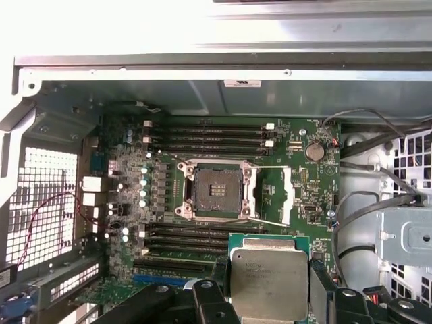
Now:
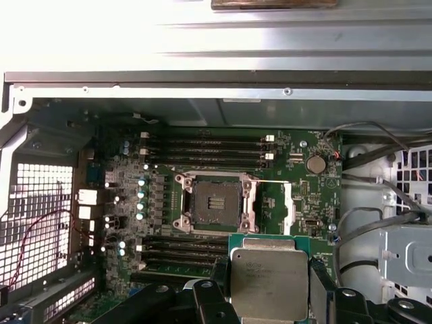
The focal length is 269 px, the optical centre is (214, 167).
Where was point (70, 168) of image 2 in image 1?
[75, 155]
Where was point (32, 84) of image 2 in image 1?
[40, 67]
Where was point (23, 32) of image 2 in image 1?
[27, 24]
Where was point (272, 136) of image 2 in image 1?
[272, 124]
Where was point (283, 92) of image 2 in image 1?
[282, 73]
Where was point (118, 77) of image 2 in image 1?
[124, 60]
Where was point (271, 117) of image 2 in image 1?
[271, 105]
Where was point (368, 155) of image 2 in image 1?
[366, 143]
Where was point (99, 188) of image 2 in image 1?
[103, 176]
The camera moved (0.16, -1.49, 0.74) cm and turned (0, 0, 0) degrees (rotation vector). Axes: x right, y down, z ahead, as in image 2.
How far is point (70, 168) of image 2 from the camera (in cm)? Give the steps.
In image 1: (75, 155)
Lens distortion: small
With the camera's turn undone = (75, 155) rotated by (0, 0, 0) degrees = (75, 155)
Shift in y = 155 − 168 = -13 px
Pixels from centre = 155 − 167 = -12 px
Depth = (focal length × move down − pixels from centre × move ahead) / shift = (269 × (-1.49) − (-12) × 0.74) / (-13) = (-400.81 − (-8.88)) / (-13) = -391.93 / (-13) = 30.1 cm
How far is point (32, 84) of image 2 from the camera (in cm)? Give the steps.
In image 1: (40, 67)
Lens distortion: small
With the camera's turn undone = (40, 67) rotated by (0, 0, 0) degrees = (40, 67)
Shift in y = 67 − 84 = -17 px
Pixels from centre = 67 − 167 = -100 px
Depth = (focal length × move down − pixels from centre × move ahead) / shift = (269 × (-1.49) − (-100) × 0.74) / (-17) = (-400.81 − (-74)) / (-17) = -326.81 / (-17) = 19.2 cm
